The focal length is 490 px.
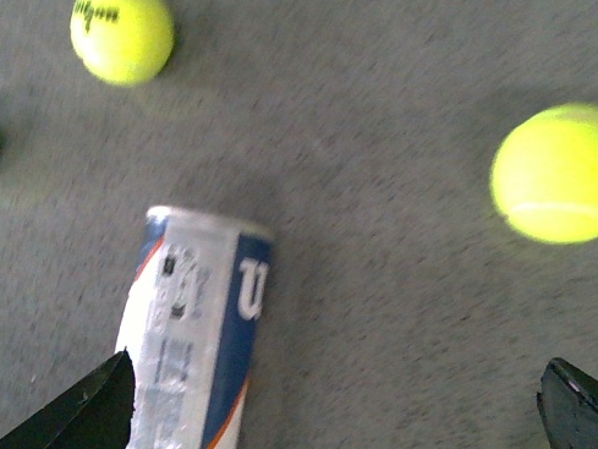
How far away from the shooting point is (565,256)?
0.842 feet

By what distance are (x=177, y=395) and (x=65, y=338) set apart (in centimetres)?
14.4

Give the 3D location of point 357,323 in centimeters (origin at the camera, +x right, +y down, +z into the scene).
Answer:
(3.4, 5.8, 28.0)

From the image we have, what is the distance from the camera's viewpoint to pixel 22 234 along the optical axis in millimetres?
367

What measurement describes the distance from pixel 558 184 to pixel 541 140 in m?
0.02

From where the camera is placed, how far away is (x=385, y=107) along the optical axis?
30.5cm

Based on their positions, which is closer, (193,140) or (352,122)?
(352,122)

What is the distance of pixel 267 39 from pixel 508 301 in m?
0.23

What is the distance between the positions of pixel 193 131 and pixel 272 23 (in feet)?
0.30

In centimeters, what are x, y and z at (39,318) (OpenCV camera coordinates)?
(-18.7, 6.8, 34.2)

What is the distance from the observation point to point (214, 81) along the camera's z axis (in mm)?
346

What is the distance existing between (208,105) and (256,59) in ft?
0.15

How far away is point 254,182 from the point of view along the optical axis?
31.9cm

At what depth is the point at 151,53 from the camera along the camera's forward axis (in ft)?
1.07

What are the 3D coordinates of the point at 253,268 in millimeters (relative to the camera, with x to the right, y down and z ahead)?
(-24, 24, 259)

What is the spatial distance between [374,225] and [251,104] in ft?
0.39

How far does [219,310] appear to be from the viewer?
0.24 metres

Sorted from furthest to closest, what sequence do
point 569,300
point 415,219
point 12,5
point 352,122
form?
point 12,5, point 352,122, point 415,219, point 569,300

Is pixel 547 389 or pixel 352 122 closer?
pixel 547 389

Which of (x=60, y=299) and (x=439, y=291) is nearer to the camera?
(x=439, y=291)

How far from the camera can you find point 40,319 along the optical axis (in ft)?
1.12

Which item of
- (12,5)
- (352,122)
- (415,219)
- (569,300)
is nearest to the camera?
(569,300)

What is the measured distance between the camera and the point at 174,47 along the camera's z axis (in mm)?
363
